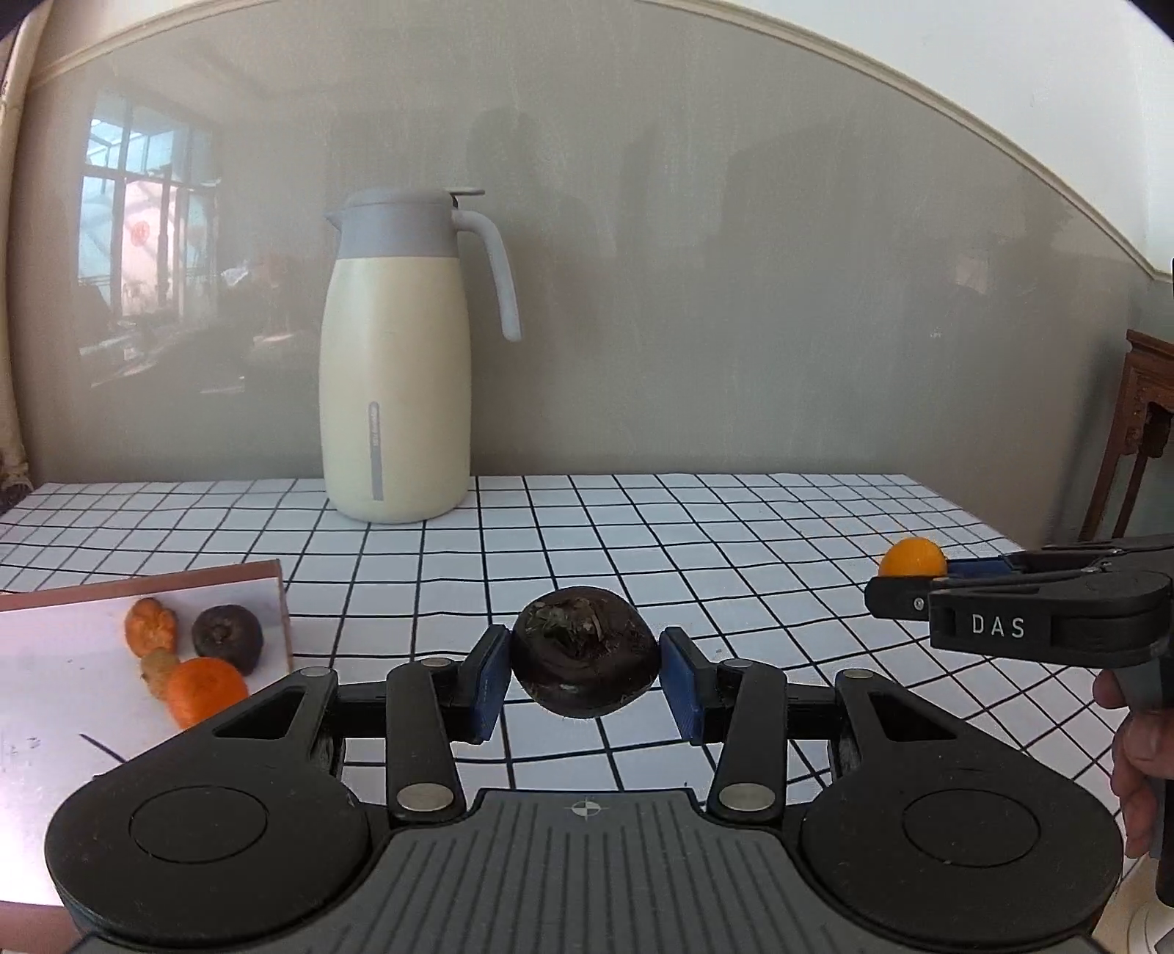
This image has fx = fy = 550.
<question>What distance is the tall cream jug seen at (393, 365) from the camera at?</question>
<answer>Roughly 0.385 m</answer>
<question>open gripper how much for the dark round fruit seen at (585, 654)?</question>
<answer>Roughly 0.036 m</answer>
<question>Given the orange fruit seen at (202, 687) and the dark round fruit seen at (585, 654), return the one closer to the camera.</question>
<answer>The dark round fruit</answer>
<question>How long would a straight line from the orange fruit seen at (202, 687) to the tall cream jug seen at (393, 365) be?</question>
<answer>Roughly 0.270 m</answer>
